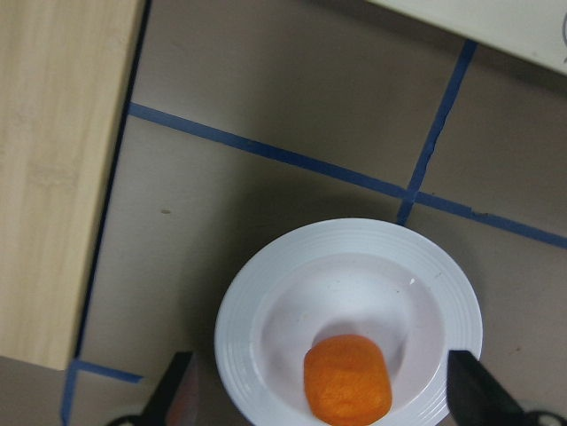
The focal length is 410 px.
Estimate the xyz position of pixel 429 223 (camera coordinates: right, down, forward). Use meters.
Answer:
(0.130, 0.008, 0.372)

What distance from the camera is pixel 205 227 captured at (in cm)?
36.5

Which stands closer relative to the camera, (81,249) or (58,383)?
(81,249)

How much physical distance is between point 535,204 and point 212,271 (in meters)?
0.300

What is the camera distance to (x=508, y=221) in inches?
14.74

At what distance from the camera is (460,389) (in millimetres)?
135

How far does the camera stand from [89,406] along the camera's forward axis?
397 mm

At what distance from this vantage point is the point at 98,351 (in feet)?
1.265

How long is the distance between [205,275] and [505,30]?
1.079 feet

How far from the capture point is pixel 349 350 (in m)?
0.343

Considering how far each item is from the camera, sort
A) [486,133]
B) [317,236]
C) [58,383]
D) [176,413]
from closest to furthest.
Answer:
[176,413], [317,236], [486,133], [58,383]

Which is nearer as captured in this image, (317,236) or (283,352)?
(317,236)

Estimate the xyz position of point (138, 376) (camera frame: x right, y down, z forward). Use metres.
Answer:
(-0.140, 0.154, 0.391)

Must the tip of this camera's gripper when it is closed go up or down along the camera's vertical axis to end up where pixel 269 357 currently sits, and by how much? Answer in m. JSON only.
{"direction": "down", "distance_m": 0.068}

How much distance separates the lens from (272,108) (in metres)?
0.347

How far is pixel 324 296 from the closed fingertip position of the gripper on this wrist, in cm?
20.4

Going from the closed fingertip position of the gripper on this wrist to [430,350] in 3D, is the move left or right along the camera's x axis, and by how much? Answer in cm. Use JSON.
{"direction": "right", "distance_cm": 11.4}

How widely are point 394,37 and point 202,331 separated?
30.7 centimetres

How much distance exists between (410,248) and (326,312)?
3.69 inches

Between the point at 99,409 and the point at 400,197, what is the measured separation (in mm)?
351

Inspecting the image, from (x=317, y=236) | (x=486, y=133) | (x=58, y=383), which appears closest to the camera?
(x=317, y=236)

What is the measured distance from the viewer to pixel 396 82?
0.346 meters

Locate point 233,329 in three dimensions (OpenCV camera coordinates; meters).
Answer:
(-0.044, 0.097, 0.347)

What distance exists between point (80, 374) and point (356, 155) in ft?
1.075

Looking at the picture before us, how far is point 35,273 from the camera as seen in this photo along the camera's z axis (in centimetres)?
35.6

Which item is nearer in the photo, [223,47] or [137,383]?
[223,47]

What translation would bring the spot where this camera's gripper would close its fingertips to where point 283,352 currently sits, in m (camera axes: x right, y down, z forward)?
(-0.015, 0.066, 0.207)
